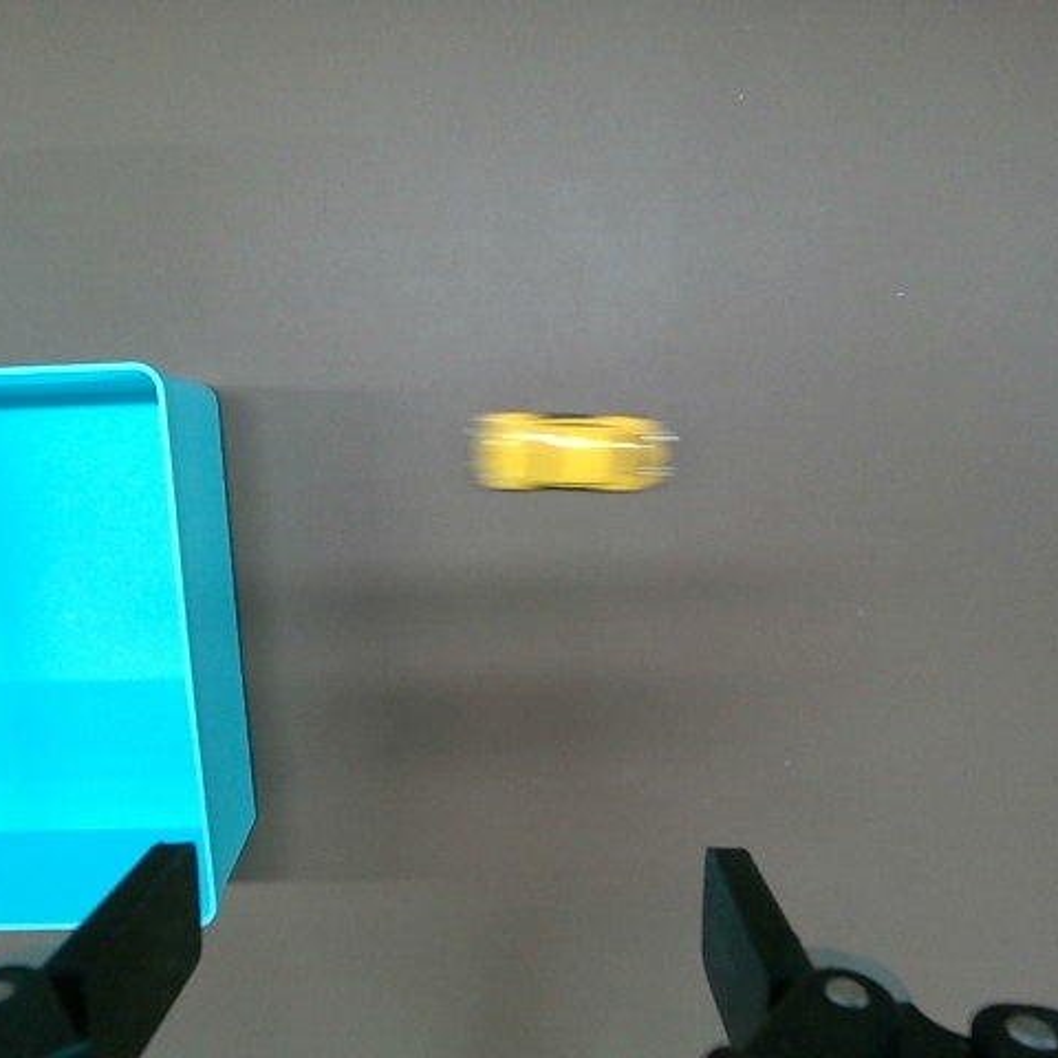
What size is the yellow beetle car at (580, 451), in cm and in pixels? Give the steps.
Actual span ~ 12.2 cm
Opposite edges: (474, 451), (671, 451)
Span in pixels = 671 - 474 = 197 px
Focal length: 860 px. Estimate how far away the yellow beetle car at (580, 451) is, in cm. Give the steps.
Distance from the camera = focal length * actual span / span in pixels = 860 * 12.2 / 197 = 53.3 cm
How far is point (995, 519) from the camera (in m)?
0.532
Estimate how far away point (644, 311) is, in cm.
51.6
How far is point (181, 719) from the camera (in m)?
0.560
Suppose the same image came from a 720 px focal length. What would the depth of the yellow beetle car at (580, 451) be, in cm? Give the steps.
Distance from the camera = focal length * actual span / span in pixels = 720 * 12.2 / 197 = 44.6 cm
